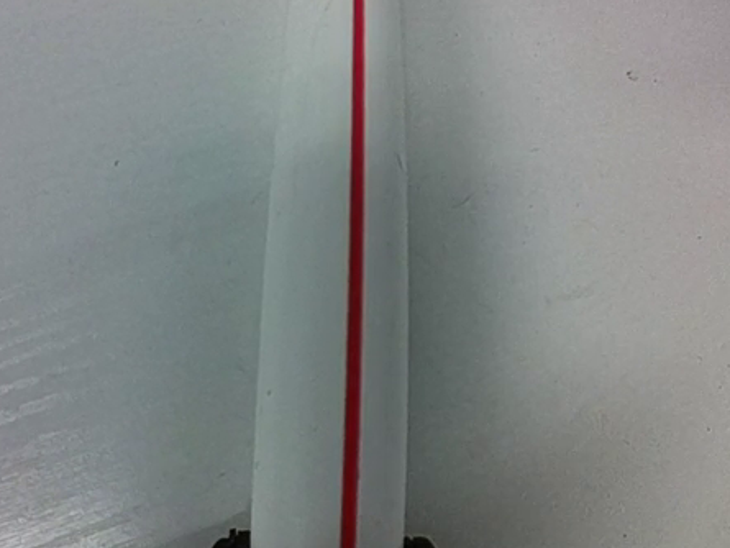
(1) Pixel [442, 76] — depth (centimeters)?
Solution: It's 13.1 cm away.
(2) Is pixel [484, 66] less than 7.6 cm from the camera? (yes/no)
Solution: No.
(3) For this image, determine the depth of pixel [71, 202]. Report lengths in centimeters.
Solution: I'd estimate 9.6 cm.
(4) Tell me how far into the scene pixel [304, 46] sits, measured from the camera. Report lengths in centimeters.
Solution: Somewhere near 11.6 cm.
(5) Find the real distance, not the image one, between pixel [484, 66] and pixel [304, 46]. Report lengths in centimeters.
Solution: Straight line: 4.8 cm.
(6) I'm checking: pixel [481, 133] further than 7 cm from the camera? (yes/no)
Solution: Yes.
